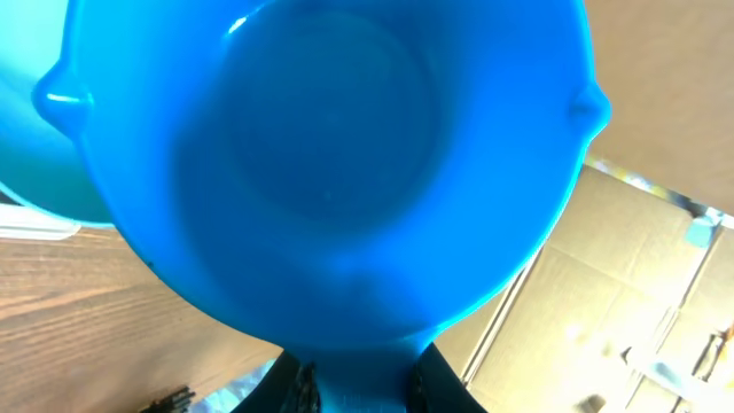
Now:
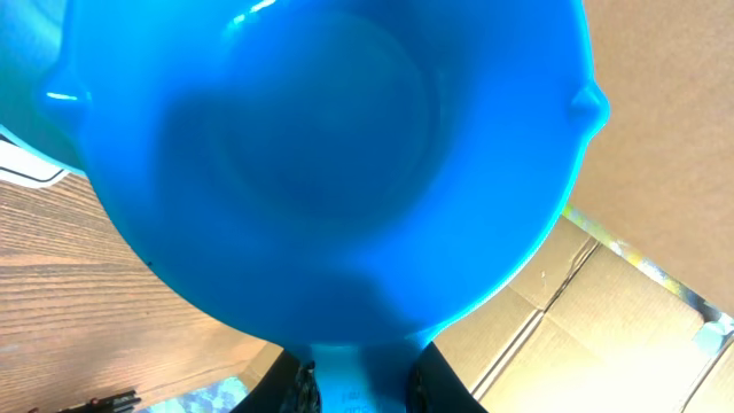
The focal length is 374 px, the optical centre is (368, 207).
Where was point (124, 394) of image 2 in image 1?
[179, 391]
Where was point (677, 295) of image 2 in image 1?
[664, 199]
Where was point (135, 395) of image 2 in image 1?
[189, 390]
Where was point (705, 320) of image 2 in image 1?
[694, 216]
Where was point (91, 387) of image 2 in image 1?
[150, 390]
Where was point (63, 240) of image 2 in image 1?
[95, 274]
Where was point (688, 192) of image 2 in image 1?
[651, 102]
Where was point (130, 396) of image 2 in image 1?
[185, 392]
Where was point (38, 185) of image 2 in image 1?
[64, 235]
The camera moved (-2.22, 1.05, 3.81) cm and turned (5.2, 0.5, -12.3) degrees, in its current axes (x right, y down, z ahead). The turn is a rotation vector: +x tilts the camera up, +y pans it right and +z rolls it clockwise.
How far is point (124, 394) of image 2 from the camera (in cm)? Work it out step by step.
Same point in image 1: (179, 391)
Lens distortion: small
With the camera's turn undone = (179, 391) rotated by (-5.2, -0.5, 12.3) degrees = (126, 388)
Parallax in y = 388 − 394 = -6 px, too small to triangulate
Depth by eye ≈ 51.0 cm
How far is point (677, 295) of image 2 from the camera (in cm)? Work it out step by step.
Same point in image 1: (664, 199)
Lens distortion: small
With the camera's turn undone = (664, 199) rotated by (-5.2, -0.5, 12.3) degrees = (653, 296)
Parallax in x = 653 − 677 = -24 px
Pixels from centre = 653 − 368 = 285 px
Depth = (focal length × move right − pixels from centre × move ahead) / parallax = (374 × (-2.22) − 285 × 3.81) / (-24) = (-830.28 − 1085.85) / (-24) = -1916.13 / (-24) = 79.8 cm
